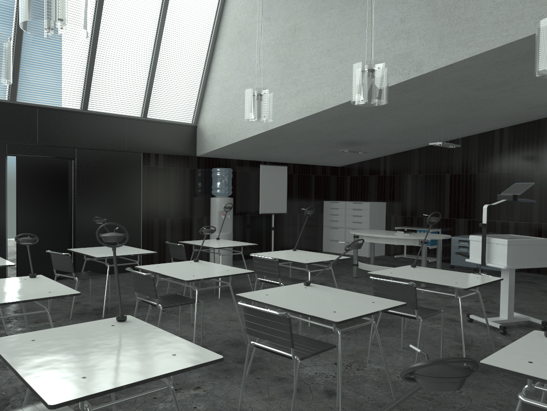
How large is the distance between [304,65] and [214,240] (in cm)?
278

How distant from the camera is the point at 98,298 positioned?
5.89 meters

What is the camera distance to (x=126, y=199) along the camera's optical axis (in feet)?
25.3

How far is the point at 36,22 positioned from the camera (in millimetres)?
2794

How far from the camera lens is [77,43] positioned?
6.86 meters

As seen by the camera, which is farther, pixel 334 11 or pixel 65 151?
pixel 65 151

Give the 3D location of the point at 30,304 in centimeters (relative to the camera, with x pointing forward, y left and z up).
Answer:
(555, 285, -116)

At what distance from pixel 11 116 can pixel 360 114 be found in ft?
16.0

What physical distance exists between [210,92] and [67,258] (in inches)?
170

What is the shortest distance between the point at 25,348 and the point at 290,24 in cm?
593

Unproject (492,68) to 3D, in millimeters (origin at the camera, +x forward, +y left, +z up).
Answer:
(5315, -2454, 1531)

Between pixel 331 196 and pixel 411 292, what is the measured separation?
301 inches

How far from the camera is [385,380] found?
3.46m

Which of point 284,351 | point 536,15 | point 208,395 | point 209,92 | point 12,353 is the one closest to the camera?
point 12,353

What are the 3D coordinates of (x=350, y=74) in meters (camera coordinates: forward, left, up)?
(6.03, -0.98, 1.66)

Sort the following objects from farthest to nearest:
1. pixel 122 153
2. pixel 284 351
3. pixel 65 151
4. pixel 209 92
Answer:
pixel 209 92, pixel 122 153, pixel 65 151, pixel 284 351

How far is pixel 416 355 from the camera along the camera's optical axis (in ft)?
11.7

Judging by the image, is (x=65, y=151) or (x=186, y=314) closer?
(x=186, y=314)

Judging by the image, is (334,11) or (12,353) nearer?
(12,353)

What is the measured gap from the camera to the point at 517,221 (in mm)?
8348

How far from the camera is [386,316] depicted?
17.2ft

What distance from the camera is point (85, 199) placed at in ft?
23.9

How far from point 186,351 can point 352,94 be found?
10.9ft
